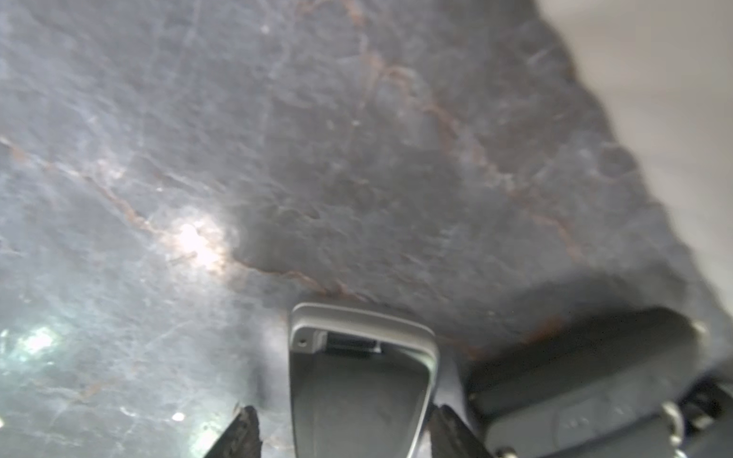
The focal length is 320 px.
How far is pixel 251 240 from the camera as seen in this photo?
78 mm

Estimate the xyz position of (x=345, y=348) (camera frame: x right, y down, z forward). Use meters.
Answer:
(-0.006, 0.031, 0.086)

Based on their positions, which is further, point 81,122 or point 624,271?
point 624,271

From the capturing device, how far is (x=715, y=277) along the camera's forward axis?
10.1 centimetres

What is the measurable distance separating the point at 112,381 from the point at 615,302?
5.92 inches

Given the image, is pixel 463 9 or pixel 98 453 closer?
pixel 463 9

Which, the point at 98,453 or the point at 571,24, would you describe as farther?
the point at 98,453

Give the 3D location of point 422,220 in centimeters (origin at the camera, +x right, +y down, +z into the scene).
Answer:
(1.4, -0.2, 8.3)

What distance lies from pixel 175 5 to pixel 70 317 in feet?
0.252

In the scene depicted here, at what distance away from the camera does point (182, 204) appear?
7.2 centimetres

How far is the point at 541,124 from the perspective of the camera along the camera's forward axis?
0.079m

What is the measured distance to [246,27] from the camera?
63 mm

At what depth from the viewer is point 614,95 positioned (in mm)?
78

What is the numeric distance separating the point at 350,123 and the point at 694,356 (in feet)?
0.374

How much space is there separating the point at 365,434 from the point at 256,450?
31mm

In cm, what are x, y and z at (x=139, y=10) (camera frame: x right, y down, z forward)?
(-4.4, -3.9, 5.9)

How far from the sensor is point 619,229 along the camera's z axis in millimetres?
92

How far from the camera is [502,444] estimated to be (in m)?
0.092

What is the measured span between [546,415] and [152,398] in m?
0.114

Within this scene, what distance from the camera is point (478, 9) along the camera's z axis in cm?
6.8

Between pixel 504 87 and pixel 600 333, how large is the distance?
6.8 cm
